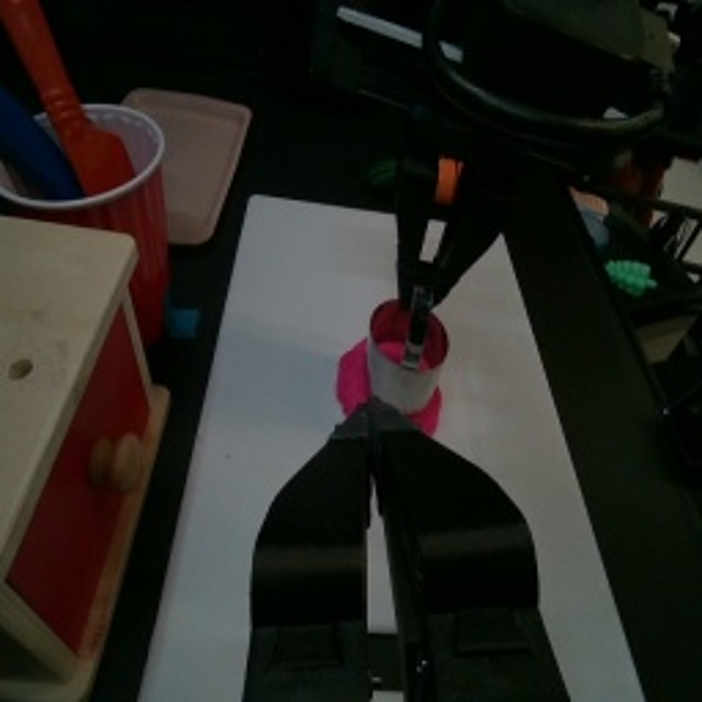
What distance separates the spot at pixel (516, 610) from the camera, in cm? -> 7.1 cm
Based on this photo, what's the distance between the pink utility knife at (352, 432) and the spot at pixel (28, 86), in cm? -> I can't answer that: there isn't a pink utility knife in the photo.
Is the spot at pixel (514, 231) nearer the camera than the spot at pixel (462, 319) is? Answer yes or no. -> No
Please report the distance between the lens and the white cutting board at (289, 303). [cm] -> 35.9 cm
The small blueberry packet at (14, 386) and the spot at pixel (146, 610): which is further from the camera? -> This photo doesn't show any small blueberry packet.
